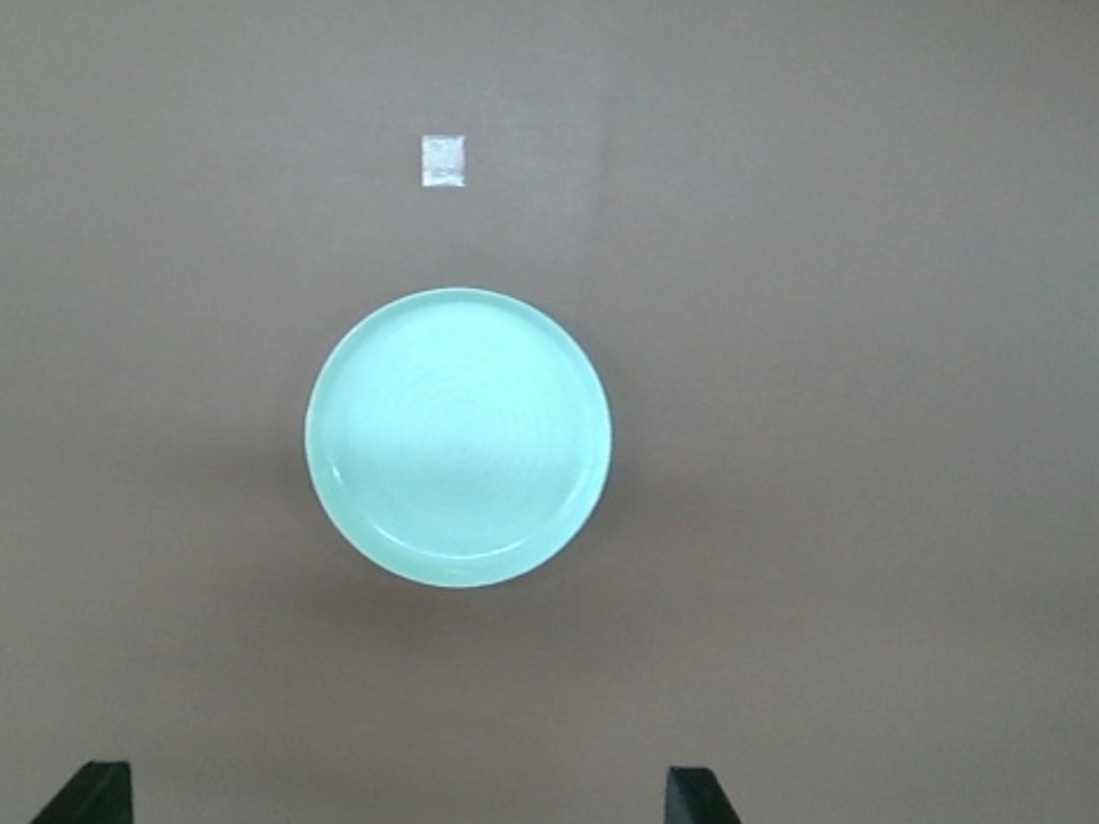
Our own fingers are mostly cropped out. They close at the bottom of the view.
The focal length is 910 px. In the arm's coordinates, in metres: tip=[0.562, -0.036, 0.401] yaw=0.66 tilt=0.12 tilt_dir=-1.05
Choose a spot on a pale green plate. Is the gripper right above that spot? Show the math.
Pale green plate: pixel (459, 422)
Going straight down, the gripper lands at: (452, 414)
Error right in the image ≈ 0.004 m
Error up in the image ≈ -0.006 m
Image right, in the arm's axes = (cos(yaw), sin(yaw)) = (cos(0.66), sin(0.66)) = (0.790, 0.613)
Image up, in the arm's axes = (-sin(yaw), cos(yaw)) = (-0.613, 0.790)
Move = error right × image right + error up × image up = 0.004 × (0.790, 0.613) + (-0.006) × (-0.613, 0.790) = (0.007, -0.002) m
New position = tip + move = (0.562, -0.036) + (0.007, -0.002) = (0.569, -0.038) m
Distance to move = √(0.007² + (-0.002)²) = 0.007 m
Lined up (within 0.02 m)? 0.007 < 0.02, so yes
